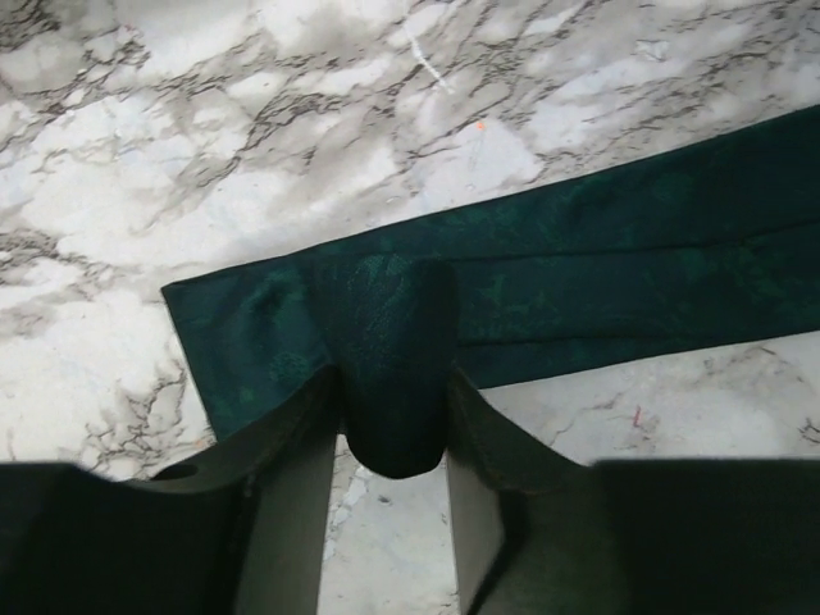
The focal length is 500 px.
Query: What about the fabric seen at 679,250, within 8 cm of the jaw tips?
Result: no
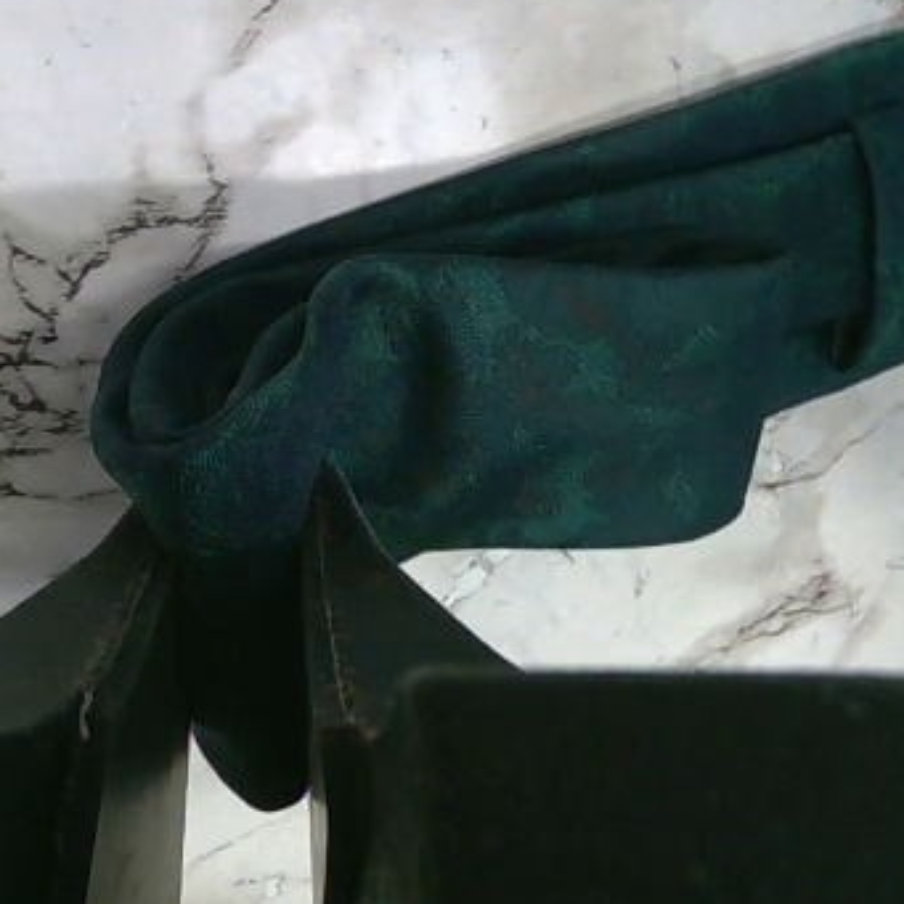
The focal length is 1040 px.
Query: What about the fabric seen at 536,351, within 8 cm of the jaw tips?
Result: yes
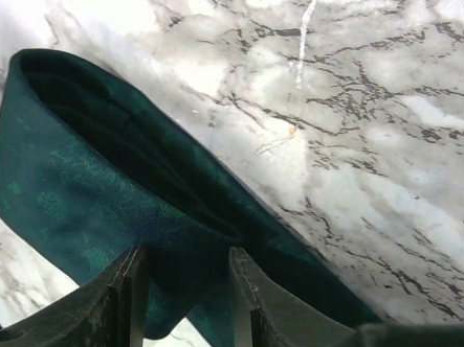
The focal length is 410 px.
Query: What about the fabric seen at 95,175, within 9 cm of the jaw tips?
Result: yes
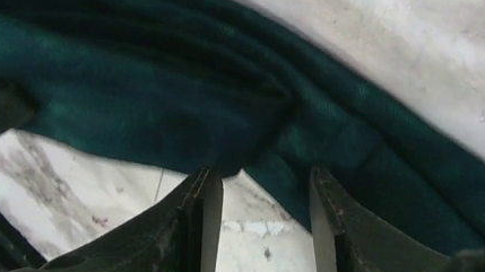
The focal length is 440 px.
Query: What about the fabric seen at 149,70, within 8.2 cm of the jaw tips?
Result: yes
